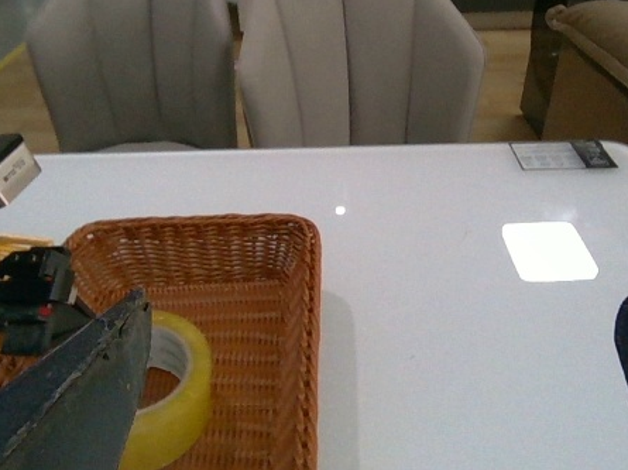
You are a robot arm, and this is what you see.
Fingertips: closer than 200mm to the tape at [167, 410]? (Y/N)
N.

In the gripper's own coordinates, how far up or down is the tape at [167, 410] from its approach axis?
Down 258mm.

